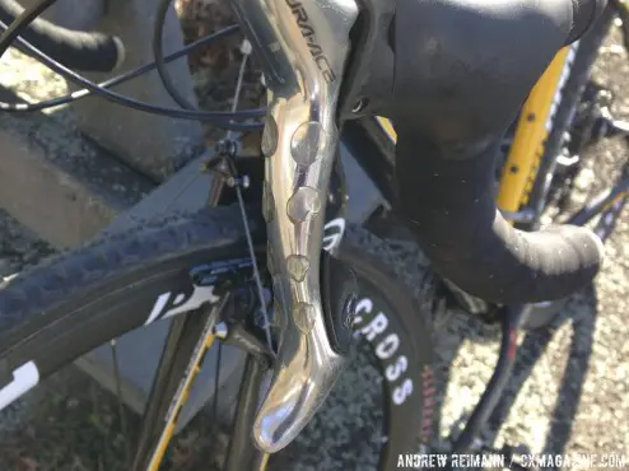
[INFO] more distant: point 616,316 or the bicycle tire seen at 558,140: Point 616,316
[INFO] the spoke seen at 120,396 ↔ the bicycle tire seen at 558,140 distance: 0.379 m
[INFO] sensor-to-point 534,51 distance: 0.595 m
